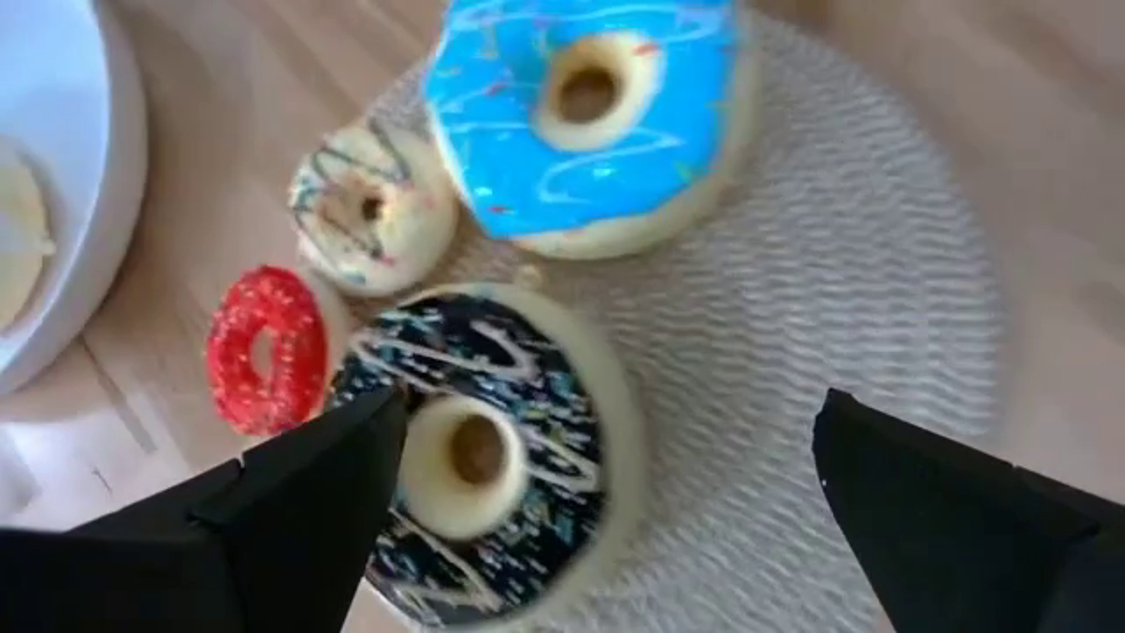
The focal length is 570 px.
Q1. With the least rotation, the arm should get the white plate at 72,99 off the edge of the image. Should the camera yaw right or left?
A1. Right.

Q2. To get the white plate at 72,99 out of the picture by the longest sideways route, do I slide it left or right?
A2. Right.

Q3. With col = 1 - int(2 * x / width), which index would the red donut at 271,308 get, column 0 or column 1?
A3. Column 1.

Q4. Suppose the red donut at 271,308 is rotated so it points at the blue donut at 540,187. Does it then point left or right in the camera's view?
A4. Right.

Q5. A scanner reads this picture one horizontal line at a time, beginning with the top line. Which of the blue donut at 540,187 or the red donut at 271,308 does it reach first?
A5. The blue donut.

